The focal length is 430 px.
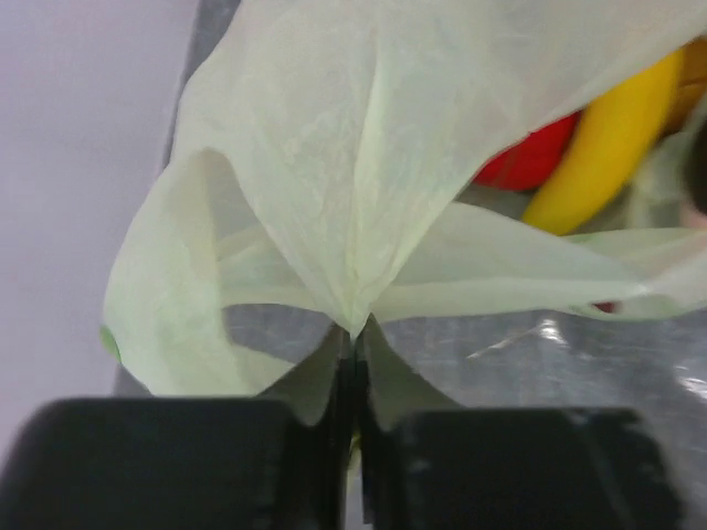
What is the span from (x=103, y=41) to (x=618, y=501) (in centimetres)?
46.6

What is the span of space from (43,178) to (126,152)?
0.079 meters

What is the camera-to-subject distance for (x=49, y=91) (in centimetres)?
35.1

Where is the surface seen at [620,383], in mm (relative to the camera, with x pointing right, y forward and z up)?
(179, 295, -81)

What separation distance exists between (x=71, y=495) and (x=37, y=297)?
0.487 m

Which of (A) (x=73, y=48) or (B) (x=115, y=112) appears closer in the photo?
(A) (x=73, y=48)

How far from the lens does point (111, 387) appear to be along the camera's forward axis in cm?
54.4

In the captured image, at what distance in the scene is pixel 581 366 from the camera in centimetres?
30.5

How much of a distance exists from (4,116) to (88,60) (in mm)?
81

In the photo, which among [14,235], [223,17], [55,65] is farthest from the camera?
[223,17]

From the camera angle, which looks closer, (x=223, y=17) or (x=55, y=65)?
(x=55, y=65)

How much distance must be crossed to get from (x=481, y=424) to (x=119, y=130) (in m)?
0.475

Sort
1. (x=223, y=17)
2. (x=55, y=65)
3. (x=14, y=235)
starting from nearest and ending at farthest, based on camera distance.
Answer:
(x=55, y=65), (x=14, y=235), (x=223, y=17)

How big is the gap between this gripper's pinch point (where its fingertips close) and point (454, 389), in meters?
0.227

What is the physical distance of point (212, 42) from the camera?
1.367ft

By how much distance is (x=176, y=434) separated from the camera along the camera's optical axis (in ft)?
0.105

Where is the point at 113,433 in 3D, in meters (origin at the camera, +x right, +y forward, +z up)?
(-0.018, 0.032, -0.012)

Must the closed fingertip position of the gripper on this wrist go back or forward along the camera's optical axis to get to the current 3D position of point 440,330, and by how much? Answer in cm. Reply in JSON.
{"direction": "forward", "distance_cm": 19.8}

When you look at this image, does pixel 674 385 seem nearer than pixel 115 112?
Yes

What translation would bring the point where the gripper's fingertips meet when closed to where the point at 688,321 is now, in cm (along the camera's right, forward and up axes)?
(21.2, 12.5, -1.7)

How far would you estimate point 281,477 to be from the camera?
1.34 inches

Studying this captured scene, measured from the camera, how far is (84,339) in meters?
0.483

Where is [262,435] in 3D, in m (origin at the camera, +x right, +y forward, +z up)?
(-0.007, 0.032, -0.013)

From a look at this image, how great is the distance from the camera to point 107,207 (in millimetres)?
439

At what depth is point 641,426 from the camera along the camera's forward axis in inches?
1.29

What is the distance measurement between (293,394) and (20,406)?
523 mm

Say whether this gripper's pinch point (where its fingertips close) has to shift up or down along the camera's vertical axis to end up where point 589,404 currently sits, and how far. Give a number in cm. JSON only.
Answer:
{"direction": "down", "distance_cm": 8.0}
